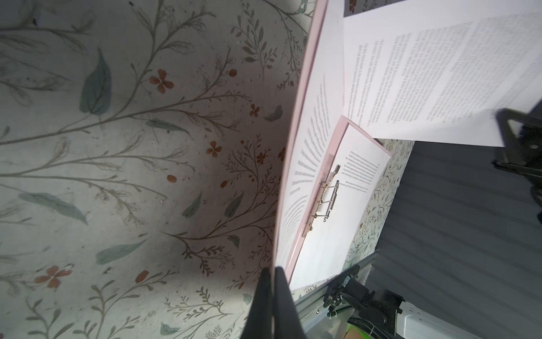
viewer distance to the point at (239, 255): 23.8 centimeters
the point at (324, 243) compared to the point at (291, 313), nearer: the point at (291, 313)
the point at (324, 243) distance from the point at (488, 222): 61.0 centimeters
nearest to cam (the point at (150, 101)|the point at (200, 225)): the point at (150, 101)
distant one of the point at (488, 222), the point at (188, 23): the point at (488, 222)
